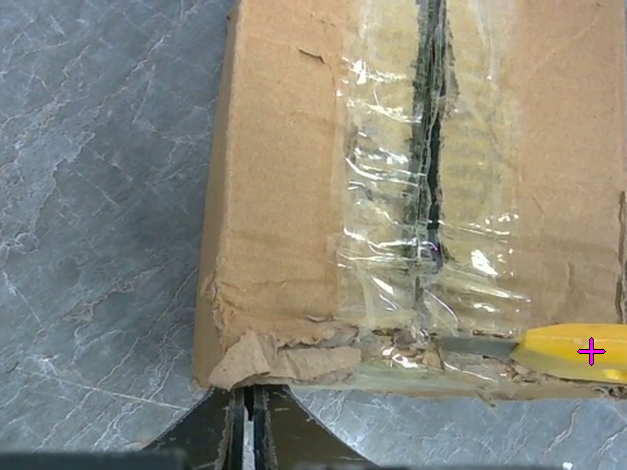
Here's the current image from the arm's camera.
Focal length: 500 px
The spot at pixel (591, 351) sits 8.9 cm from the camera.
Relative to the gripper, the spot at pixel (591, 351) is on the right.
